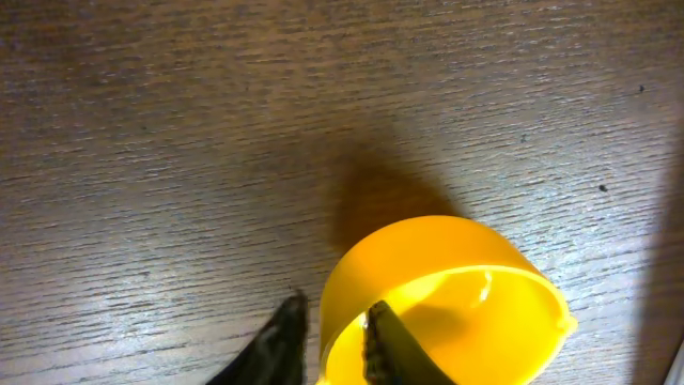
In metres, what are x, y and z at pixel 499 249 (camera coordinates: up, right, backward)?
(-0.013, 0.036, -0.080)

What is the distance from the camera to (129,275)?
110mm

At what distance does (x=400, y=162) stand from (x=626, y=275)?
9.7cm

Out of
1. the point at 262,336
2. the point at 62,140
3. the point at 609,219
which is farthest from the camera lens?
the point at 609,219

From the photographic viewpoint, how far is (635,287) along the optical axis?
0.127 meters

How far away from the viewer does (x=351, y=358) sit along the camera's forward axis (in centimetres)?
10.1

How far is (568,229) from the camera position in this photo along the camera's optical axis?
11.5 centimetres

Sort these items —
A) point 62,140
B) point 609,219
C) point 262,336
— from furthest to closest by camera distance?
point 609,219 > point 62,140 > point 262,336

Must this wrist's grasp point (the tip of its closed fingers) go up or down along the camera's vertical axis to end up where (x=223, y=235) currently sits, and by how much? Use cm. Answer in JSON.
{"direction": "up", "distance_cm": 2.1}

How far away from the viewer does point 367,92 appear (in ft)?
0.310

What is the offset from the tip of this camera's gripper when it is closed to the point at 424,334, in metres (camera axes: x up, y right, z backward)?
(-0.014, 0.029, -0.023)

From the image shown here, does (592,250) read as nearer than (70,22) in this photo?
No

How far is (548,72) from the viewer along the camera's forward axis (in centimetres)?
9.6

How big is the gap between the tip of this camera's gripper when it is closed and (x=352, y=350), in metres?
0.014

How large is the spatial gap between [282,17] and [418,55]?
0.036m

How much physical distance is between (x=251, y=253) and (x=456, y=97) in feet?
0.254

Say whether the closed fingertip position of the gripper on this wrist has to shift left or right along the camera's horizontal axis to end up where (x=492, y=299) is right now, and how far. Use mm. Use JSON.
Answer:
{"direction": "right", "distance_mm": 48}

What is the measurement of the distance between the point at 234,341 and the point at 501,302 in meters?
0.090

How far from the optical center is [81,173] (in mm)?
97

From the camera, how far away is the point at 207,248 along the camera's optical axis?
0.108 m

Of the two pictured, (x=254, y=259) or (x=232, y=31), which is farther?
(x=254, y=259)

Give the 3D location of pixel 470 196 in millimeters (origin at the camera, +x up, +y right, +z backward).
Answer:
(-1, 40, -108)

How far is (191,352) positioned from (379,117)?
10.4cm

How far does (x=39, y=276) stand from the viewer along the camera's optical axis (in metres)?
0.108

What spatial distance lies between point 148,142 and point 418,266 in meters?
0.079

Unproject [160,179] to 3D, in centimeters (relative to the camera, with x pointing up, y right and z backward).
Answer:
(0.4, -5.2, -9.9)
